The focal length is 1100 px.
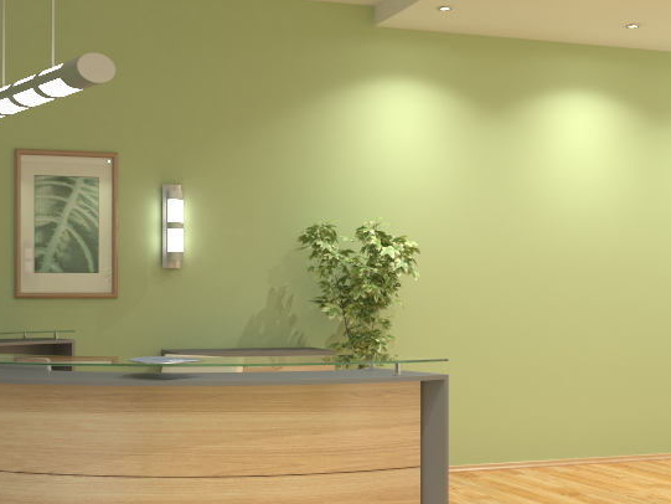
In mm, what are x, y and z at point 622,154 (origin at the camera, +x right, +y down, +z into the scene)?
(2303, -782, 9151)

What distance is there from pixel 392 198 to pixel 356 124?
610 millimetres

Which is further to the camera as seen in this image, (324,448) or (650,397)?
(650,397)

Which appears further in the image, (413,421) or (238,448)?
(413,421)

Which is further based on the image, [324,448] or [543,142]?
[543,142]

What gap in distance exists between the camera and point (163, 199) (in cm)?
757

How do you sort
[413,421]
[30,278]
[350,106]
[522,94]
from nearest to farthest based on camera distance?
[413,421] < [30,278] < [350,106] < [522,94]

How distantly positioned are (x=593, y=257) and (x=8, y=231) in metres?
4.62

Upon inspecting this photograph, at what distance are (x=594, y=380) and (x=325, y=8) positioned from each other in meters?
3.64

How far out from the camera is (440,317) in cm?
845

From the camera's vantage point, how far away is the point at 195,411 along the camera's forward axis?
388cm

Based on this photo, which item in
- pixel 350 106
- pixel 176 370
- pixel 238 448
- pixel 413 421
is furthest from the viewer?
pixel 350 106

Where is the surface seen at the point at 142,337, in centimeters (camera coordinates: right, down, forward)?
(-134, 59, 751)

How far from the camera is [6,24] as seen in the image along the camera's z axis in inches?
284

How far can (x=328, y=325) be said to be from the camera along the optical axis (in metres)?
8.08

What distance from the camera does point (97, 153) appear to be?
7.40 m

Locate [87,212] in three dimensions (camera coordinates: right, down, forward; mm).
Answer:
(-1686, -267, 7383)

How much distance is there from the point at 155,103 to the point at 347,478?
13.9ft

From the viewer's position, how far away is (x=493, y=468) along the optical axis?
857 cm

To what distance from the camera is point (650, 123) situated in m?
9.27

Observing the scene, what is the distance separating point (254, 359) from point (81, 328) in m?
3.56

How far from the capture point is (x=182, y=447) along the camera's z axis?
3868 mm

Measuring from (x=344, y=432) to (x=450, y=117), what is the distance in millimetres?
4885
